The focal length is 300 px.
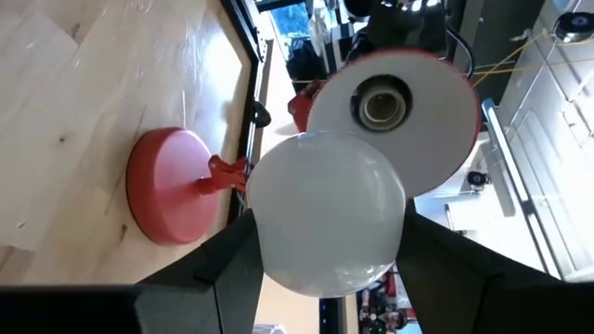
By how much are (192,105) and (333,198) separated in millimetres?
424

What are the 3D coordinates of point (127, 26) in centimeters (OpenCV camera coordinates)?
(-20.4, -16.6, 34.7)

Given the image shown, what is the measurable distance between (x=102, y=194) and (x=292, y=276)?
266 millimetres

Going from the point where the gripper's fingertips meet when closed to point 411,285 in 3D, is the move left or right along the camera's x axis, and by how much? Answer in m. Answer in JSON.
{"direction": "right", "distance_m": 0.022}

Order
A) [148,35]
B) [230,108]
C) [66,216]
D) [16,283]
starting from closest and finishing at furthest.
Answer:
[16,283] < [66,216] < [148,35] < [230,108]

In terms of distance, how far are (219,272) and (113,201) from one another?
0.946 feet

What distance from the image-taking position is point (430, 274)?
7.7 cm

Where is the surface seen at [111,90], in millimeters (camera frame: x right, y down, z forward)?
(-199, -81, 312)

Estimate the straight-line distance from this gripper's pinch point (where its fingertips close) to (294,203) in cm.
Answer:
2.3

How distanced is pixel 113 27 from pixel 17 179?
19.6 cm

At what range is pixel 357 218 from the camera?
0.089 meters

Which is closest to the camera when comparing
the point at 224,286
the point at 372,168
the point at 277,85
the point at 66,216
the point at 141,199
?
the point at 224,286

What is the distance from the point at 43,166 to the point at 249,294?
24.7cm

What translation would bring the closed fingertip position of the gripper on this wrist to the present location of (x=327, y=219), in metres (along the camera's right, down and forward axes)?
(-0.003, -0.003, -0.019)

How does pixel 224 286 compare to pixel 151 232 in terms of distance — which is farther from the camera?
pixel 151 232

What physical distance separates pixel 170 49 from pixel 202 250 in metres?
0.431

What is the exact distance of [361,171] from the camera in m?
0.091

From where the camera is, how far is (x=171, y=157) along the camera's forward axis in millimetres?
356

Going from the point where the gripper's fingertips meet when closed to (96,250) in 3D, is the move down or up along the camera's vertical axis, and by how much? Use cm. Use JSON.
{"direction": "down", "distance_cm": 5.7}

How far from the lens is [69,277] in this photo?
0.241 meters

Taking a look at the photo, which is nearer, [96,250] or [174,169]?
[96,250]

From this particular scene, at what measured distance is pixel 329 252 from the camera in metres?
0.091

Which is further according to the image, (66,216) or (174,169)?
(174,169)

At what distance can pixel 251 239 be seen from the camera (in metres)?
0.081

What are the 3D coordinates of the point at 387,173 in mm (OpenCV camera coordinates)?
(27, 2, 93)

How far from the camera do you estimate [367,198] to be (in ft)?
0.292

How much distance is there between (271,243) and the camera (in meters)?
0.092
